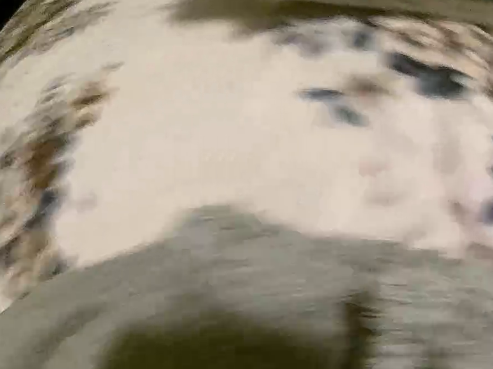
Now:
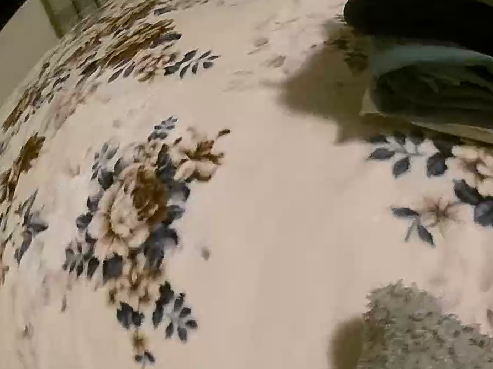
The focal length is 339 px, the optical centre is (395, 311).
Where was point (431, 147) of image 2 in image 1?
[350, 23]
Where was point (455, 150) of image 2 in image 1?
[382, 21]
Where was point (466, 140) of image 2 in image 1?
[394, 12]
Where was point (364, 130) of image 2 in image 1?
[269, 22]
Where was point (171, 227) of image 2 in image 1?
[57, 186]
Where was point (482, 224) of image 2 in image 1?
[429, 96]
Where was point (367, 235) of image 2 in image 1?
[273, 129]
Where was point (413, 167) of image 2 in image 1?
[331, 45]
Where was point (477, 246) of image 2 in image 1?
[426, 122]
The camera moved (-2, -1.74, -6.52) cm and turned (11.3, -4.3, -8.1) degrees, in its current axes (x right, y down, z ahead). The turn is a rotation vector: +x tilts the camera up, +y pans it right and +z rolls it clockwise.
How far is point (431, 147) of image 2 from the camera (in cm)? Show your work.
In image 1: (350, 23)
Lens distortion: too large to triangulate
Depth by eye ≈ 26.4 cm
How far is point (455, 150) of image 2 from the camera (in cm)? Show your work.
In image 1: (382, 21)
Lens distortion: too large to triangulate
Depth by eye ≈ 26.6 cm
